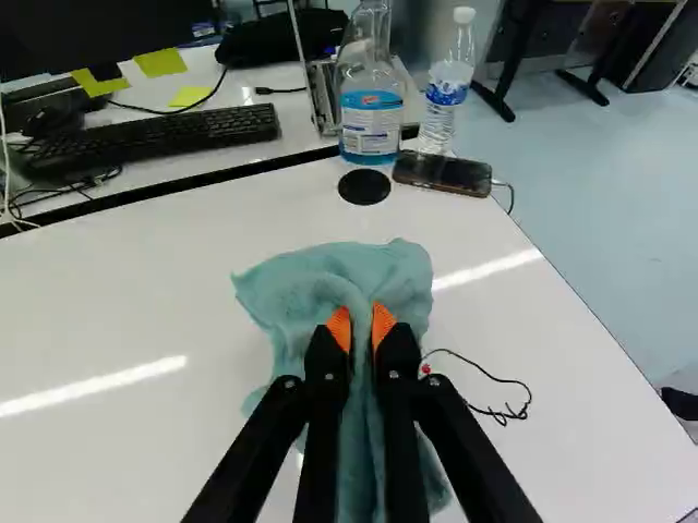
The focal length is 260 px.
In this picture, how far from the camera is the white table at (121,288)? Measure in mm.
342 millimeters or so.
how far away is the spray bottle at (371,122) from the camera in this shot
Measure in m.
0.406 meters, roughly.
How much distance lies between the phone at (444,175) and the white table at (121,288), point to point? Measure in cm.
50.6 centimeters or so.
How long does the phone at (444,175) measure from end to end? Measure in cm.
Estimated 16.2 centimeters.
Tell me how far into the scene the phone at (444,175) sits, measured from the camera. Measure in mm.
Its depth is about 441 millimeters.
